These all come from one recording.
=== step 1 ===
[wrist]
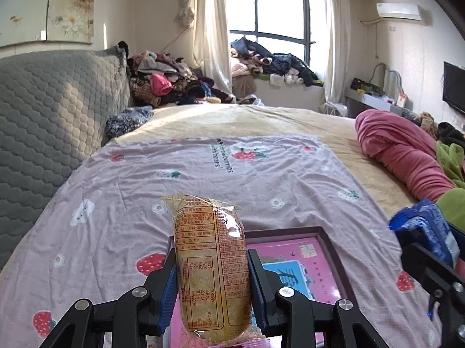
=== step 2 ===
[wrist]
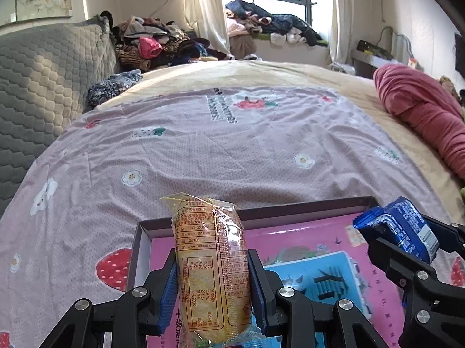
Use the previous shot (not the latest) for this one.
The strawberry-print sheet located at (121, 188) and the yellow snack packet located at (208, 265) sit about 0.491 m from each other.
